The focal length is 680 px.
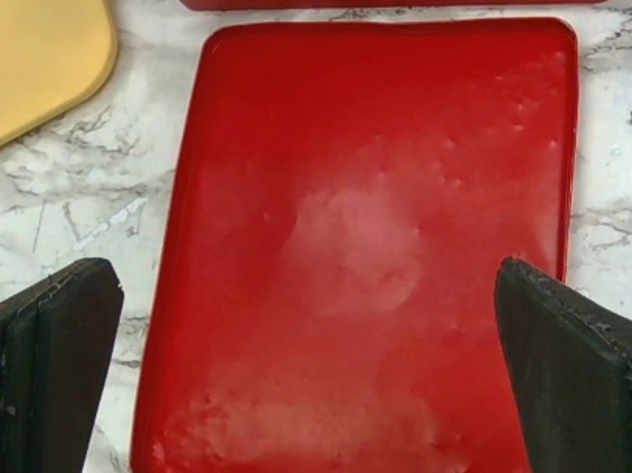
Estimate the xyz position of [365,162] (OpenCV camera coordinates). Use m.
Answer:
(0.025, -0.038, 0.341)

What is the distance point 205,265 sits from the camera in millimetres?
361

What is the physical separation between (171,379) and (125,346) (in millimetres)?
35

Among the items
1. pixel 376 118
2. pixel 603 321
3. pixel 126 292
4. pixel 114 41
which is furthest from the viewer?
pixel 114 41

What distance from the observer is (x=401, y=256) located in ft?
1.072

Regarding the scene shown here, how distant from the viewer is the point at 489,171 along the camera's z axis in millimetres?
319

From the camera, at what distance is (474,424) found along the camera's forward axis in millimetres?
303

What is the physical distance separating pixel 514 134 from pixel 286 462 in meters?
0.191

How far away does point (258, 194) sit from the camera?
0.358 meters

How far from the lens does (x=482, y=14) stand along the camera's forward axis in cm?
33.4

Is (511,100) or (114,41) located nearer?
(511,100)

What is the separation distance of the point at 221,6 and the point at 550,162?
0.667 feet

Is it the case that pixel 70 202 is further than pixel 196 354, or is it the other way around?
pixel 70 202

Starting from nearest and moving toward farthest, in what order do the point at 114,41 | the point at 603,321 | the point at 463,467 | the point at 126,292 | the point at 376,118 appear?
the point at 603,321 < the point at 463,467 < the point at 376,118 < the point at 126,292 < the point at 114,41

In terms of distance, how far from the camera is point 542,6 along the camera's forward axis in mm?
326

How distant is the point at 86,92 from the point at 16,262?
0.361 ft

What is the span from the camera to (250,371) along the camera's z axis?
1.123ft

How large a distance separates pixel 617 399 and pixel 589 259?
0.229 m

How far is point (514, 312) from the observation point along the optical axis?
13.4 centimetres

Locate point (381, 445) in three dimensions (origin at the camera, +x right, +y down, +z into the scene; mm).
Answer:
(30, 96, 315)

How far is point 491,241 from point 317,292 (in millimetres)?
88

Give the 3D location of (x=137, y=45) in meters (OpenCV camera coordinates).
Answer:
(-0.109, -0.116, 0.405)

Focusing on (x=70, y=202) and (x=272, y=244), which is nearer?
(x=272, y=244)
